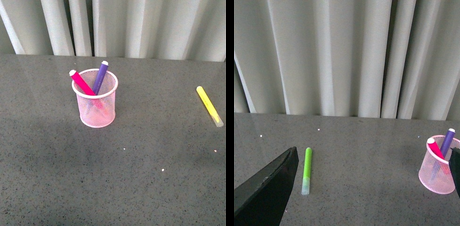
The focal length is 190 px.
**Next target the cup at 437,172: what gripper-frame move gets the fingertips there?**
Right 6.3 inches, down 8.7 inches and forward 7.7 inches.

